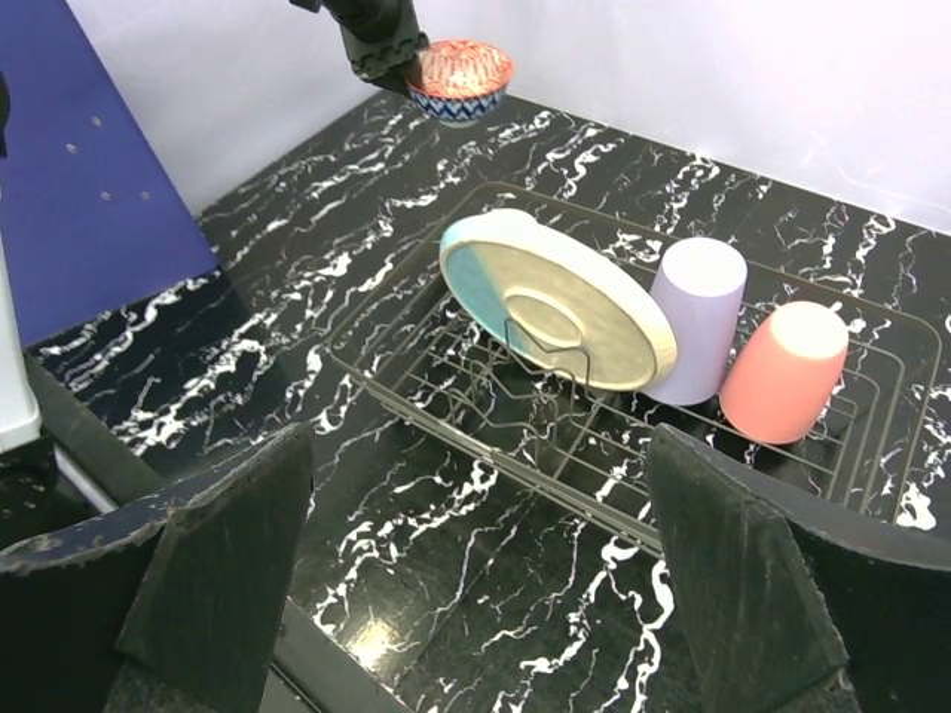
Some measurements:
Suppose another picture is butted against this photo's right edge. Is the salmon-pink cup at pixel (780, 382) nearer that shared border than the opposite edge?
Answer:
yes
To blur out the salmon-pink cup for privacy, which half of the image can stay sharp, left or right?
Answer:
left
